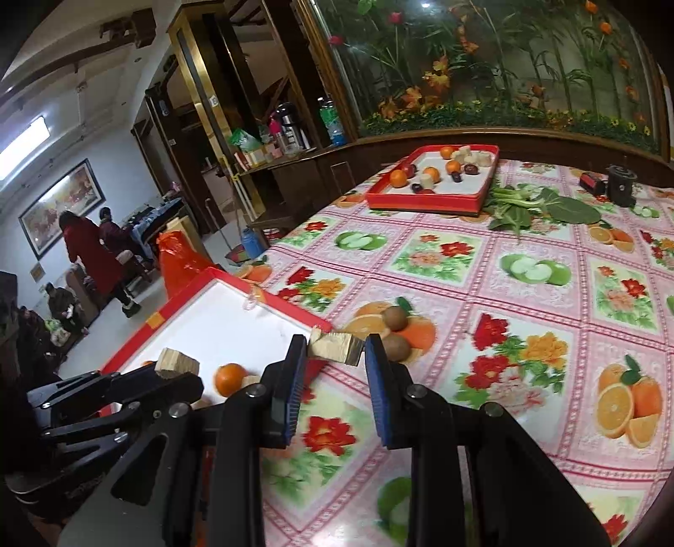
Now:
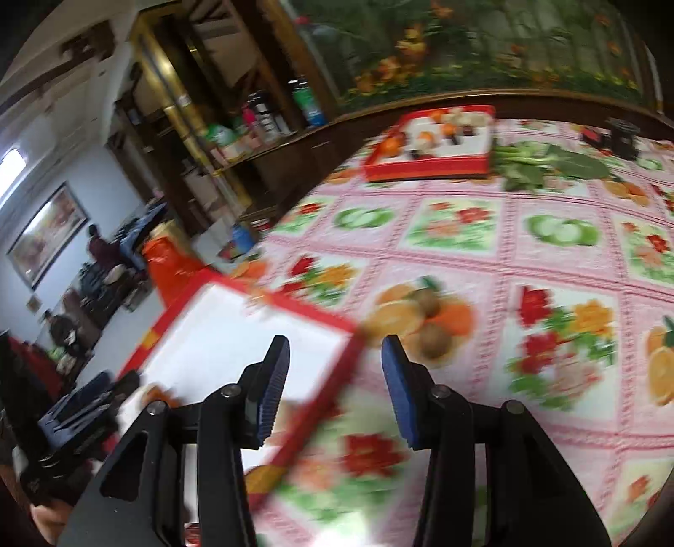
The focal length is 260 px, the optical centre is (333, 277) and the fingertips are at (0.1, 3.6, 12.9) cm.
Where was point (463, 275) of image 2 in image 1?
[433, 300]
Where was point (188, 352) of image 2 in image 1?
[189, 337]
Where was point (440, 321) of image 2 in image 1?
[405, 335]
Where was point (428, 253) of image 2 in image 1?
[407, 278]
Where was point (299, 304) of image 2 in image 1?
[293, 308]
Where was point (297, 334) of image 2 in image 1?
[281, 331]
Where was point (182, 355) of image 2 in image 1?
[183, 339]
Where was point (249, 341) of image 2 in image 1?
[244, 334]
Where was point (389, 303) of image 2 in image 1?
[365, 315]
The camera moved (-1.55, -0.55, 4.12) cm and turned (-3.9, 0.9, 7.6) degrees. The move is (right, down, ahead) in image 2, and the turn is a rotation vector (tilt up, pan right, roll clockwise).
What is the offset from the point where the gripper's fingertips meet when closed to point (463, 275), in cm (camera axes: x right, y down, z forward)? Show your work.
In image 1: (433, 300)
Lens distortion: too large to triangulate
Estimated depth ≈ 20.0 cm
Right of the camera ≈ 10.9 cm
Down from the camera ≈ -0.2 cm
From the fingertips = (right, down, depth) − fingertips = (10.9, -0.2, 20.0) − (0.1, 3.6, 12.9) = (10.8, -3.8, 7.1) cm
Is that point where the fingertips would close? no
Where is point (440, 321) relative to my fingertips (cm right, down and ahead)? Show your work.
In image 1: (405, 335)
Lens distortion: too large to triangulate
Estimated depth ≈ 18.1 cm
Right of the camera ≈ 8.0 cm
Down from the camera ≈ 3.3 cm
From the fingertips = (right, down, depth) − fingertips = (8.0, 3.3, 18.1) − (0.1, 3.6, 12.9) = (7.9, -0.3, 5.2) cm
Is that point where the fingertips would close? no
